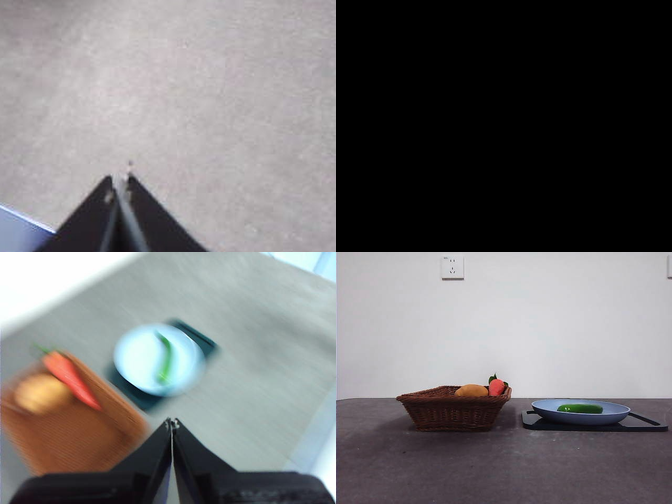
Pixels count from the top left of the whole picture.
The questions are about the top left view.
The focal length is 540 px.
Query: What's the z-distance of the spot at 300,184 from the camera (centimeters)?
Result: 39.0 centimeters
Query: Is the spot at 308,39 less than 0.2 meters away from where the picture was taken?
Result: No
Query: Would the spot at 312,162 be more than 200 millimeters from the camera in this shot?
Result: Yes
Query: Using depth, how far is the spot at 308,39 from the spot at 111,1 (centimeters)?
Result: 16.4 centimeters
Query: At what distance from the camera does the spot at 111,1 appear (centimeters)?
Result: 45.6 centimeters
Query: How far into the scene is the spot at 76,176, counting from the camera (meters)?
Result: 0.435 meters
